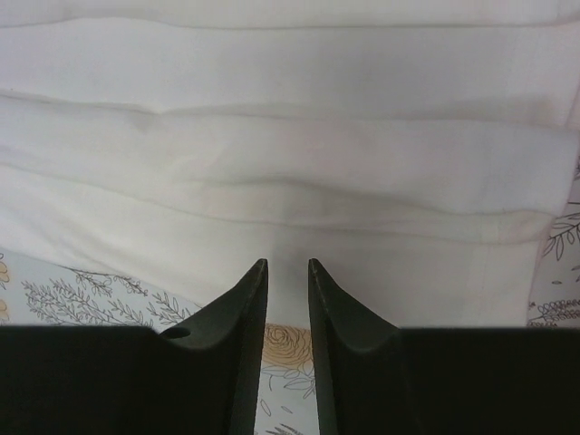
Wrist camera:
Compare the depth of the spot at (38,270) and the spot at (245,312). Which is farther?
spot at (38,270)

How much distance separates the camera from the spot at (155,209)? (Unit: mm) A rough figure will do. Digits only.
181

How far off is the spot at (401,294) from whoever took this picture? (Unit: mm) A rough figure will do. Digits only.
159

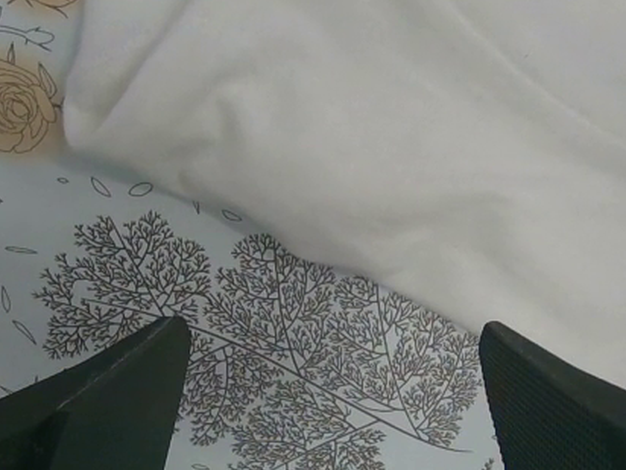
How much distance separates the camera from the spot at (338,335)? (Unit: mm) A rough figure will do. Digits only.
206

How far off is the spot at (50,356) from whoever took this picture? (Unit: mm) A rough figure will do. Digits only.
195

